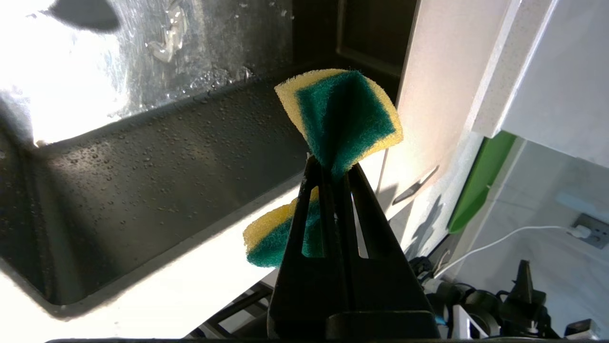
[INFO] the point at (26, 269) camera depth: 19 cm
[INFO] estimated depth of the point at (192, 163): 33 cm
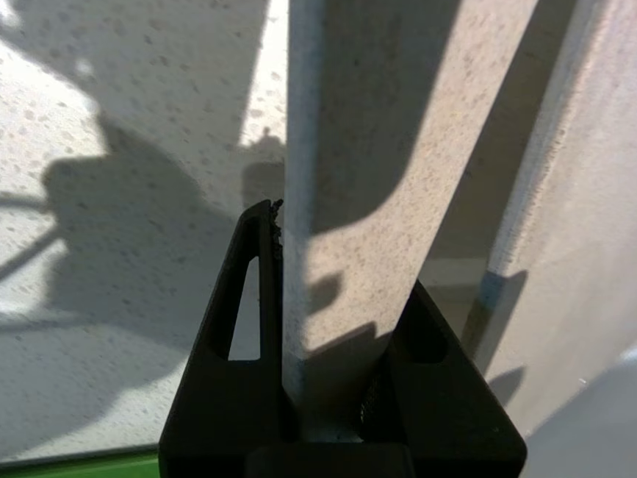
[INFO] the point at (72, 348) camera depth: 22 cm
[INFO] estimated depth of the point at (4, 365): 22 cm
